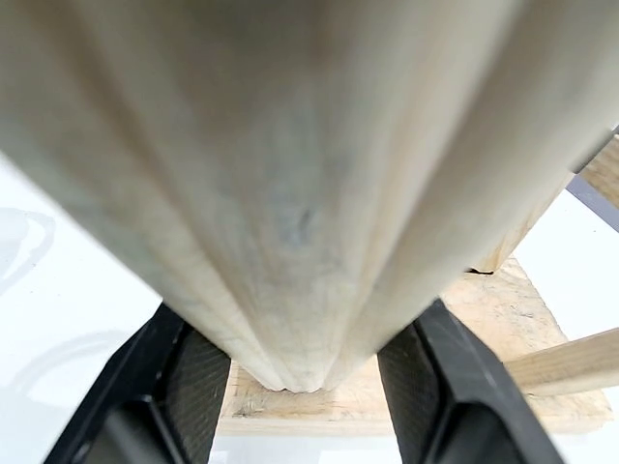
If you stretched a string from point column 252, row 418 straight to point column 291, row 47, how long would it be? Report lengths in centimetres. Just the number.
12.0
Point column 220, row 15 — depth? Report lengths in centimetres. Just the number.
2.8
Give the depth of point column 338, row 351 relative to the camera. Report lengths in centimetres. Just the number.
7.1
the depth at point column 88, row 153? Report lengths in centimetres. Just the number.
3.5
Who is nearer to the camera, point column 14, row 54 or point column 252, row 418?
point column 14, row 54
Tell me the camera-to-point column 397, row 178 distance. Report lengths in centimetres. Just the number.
3.9
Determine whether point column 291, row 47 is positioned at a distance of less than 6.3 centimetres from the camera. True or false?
true
